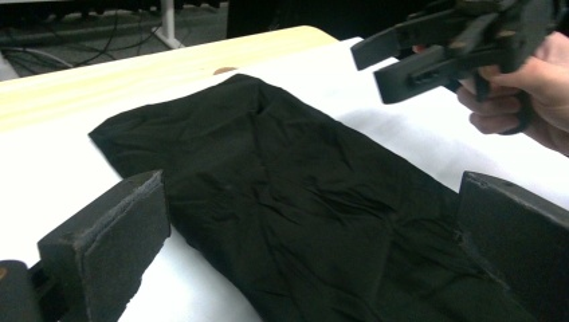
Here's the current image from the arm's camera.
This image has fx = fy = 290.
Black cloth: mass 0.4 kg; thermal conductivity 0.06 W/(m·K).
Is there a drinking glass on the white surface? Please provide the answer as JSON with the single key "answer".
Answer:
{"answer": "no"}
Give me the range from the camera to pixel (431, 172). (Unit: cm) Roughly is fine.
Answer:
28
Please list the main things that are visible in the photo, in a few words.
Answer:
Black cloth, white surface, grippers, hand, wooden table edge, cables
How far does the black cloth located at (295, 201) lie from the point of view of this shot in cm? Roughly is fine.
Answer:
21
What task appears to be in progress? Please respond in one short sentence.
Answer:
A piece of fabric appears to be being handled or folded on a table with grippers.
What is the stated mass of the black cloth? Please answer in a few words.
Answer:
0.4 kg
